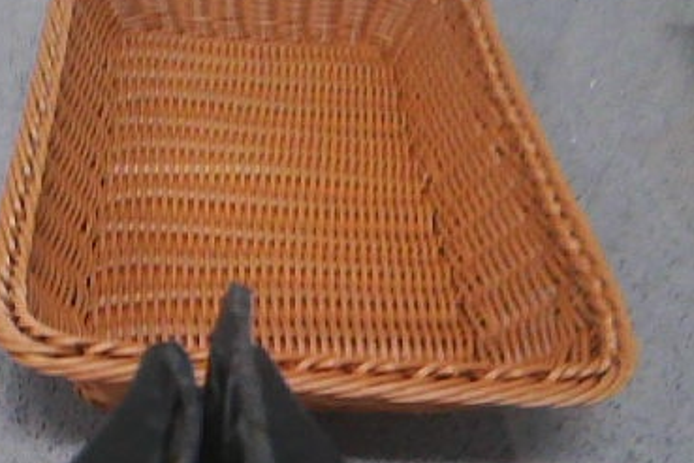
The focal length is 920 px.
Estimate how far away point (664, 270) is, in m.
0.47
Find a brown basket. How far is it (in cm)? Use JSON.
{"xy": [283, 111], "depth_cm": 52.5}
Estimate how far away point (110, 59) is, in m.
0.54
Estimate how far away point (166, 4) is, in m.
0.57
